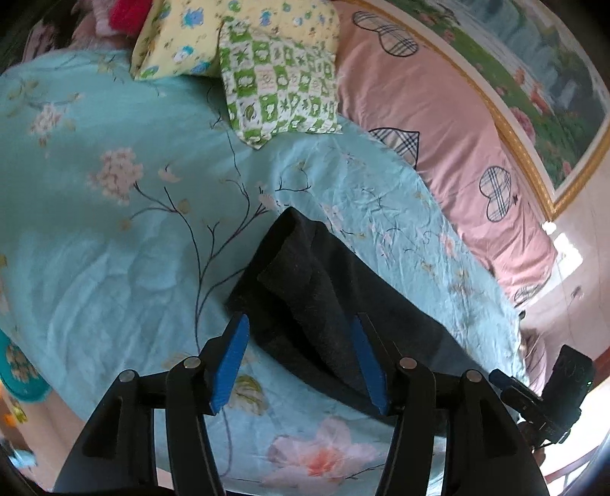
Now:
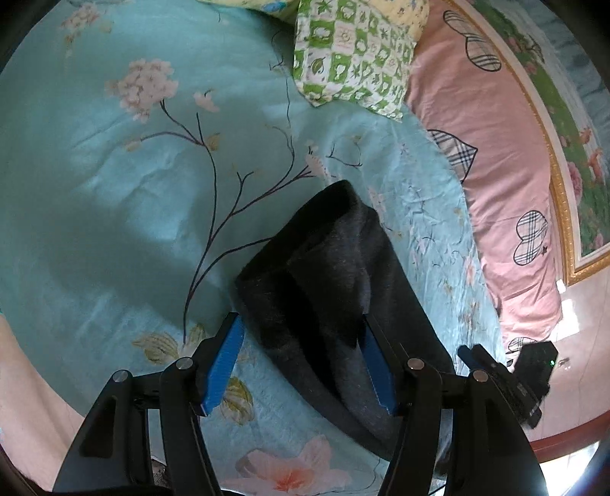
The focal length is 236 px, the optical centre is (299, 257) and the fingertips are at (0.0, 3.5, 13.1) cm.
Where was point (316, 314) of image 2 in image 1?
[288, 309]
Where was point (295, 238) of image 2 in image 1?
[263, 263]
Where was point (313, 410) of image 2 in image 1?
[319, 394]
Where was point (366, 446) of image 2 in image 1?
[382, 420]
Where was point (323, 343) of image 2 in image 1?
[302, 330]
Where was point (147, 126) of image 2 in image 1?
[131, 207]
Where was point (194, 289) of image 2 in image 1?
[198, 315]
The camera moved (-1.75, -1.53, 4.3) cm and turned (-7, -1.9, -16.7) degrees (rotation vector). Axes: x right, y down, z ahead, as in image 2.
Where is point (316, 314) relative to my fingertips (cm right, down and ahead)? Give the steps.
Match in image 1: (288, 309)
Lens distortion: small
With the camera's turn undone = (288, 309) rotated by (7, 1.9, 16.7) degrees = (286, 276)
Parallax in y = 276 - 314 = -38 px
Pixels from centre = 276 - 257 = 19 px
Depth = (focal length * move down - pixels from centre * move ahead) / parallax = (236 * (-1.53) - 19 * 4.3) / (-38) = (-361.08 - 81.7) / (-38) = -442.78 / (-38) = 11.7 cm
Right of the camera = (x - centre x) * depth / focal length = (316 - 299) * 11.7 / 236 = 0.8 cm
Down from the camera = (y - centre y) * depth / focal length = (314 - 257) * 11.7 / 236 = 2.8 cm
From the fingertips = (right, down, depth) - fingertips = (0.8, 2.8, 11.7) - (0.0, 3.5, 13.1) = (0.8, -0.7, -1.4) cm
Between the fingers? yes
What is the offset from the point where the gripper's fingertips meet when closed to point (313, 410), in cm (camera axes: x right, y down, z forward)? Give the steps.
Match in image 1: (319, 394)
Lens distortion: too large to triangulate
Depth by eye ≈ 13.1 cm
Right of the camera ≈ 0.9 cm
Down from the camera ≈ 10.1 cm
From the fingertips = (right, down, depth) - fingertips = (0.9, 10.1, 13.1) - (0.0, 3.5, 13.1) = (0.9, 6.6, 0.0) cm
Between the fingers? no
